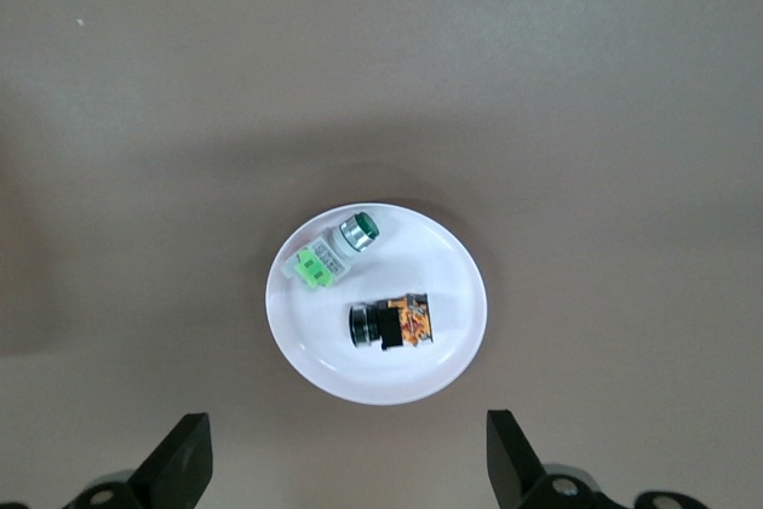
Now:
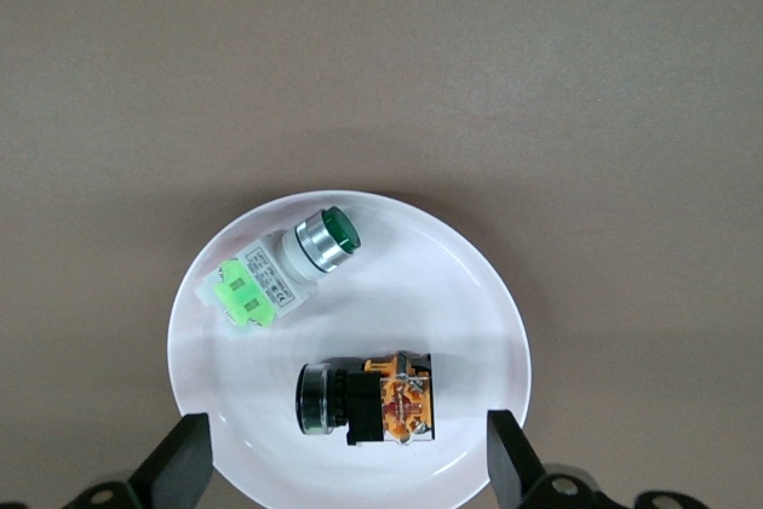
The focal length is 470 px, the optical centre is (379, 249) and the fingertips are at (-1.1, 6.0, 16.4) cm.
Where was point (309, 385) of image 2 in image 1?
[356, 319]
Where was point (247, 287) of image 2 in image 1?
[315, 265]
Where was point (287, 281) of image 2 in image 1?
[339, 259]
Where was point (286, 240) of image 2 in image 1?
[335, 235]
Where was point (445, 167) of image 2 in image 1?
[427, 182]
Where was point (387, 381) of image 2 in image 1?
[402, 311]
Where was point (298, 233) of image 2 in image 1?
[342, 230]
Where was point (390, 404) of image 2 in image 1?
[405, 324]
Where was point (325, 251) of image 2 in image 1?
[359, 239]
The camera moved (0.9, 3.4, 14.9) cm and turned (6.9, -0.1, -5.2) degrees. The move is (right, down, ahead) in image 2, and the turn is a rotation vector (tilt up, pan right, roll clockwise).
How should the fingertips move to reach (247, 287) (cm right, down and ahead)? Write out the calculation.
Same point in image 1: (315, 265)
Lens distortion: small
Without the rotation = (315, 265) rotated by (-6.9, 0.1, 5.2) degrees = (311, 316)
Disparity in x = 311 - 247 = 64 px
Pixels from centre = 311 - 379 = -68 px
Depth = (focal length * move right - pixels from centre * move ahead) / disparity = (470 * 0.9 - (-68) * 14.9) / 64 = (423 - (-1013.2)) / 64 = 1436.2 / 64 = 22.4 cm
Right of the camera = (x - centre x) * depth / focal length = (247 - 379) * 22.4 / 470 = -6.3 cm
Down from the camera = (y - centre y) * depth / focal length = (287 - 249) * 22.4 / 470 = 1.8 cm
Offset = (right, down, depth) - fingertips = (-6.3, 1.8, 22.4) - (-1.1, 6.0, 16.4) = (-5.2, -4.2, 6.0) cm
Between the fingers? no
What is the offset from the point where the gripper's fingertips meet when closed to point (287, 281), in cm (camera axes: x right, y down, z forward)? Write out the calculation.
Same point in image 1: (339, 259)
Lens distortion: small
Without the rotation = (339, 259) rotated by (-6.9, 0.1, 5.2) degrees = (336, 312)
Disparity in x = 336 - 287 = 49 px
Pixels from centre = 336 - 379 = -43 px
Depth = (focal length * move right - pixels from centre * move ahead) / disparity = (470 * 0.9 - (-43) * 14.9) / 49 = (423 - (-640.7)) / 49 = 1063.7 / 49 = 21.7 cm
Right of the camera = (x - centre x) * depth / focal length = (287 - 379) * 21.7 / 470 = -4.2 cm
Down from the camera = (y - centre y) * depth / focal length = (281 - 249) * 21.7 / 470 = 1.5 cm
Offset = (right, down, depth) - fingertips = (-4.2, 1.5, 21.7) - (-1.1, 6.0, 16.4) = (-3.1, -4.5, 5.3) cm
Between the fingers? no
